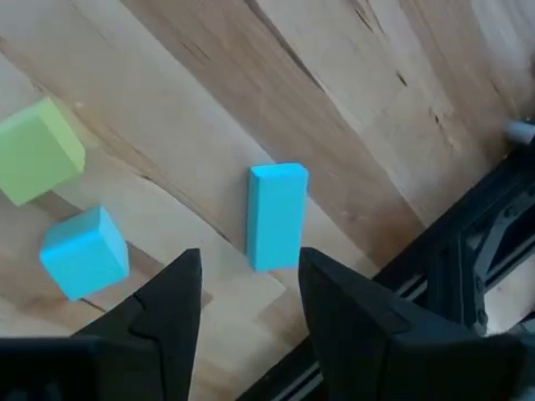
how much sideways and how much vertical for the gripper to target the yellow-green cube @ 27,150
(Unit: millimetres) Use signs: + is right and down. -> -85, -26
Camera-to-teal bar @ 276,215 range? (Unit: millimetres) -> 199
What's the left-right separation from the fingertips to the teal cube @ 85,253? (Unit: millimetres) Positive means right. -> -72
Along the direction of approach, how far does the teal cube @ 85,253 lie ahead of the tips? (Unit: millimetres) -> 50
In this wrist-cam shot, is the teal bar @ 276,215 on the left or the right side of the fingers? -> right
Question for the scene: gripper goes 20 mm ahead in its facing direction — is the yellow-green cube @ 27,150 still beyond it? -> Yes
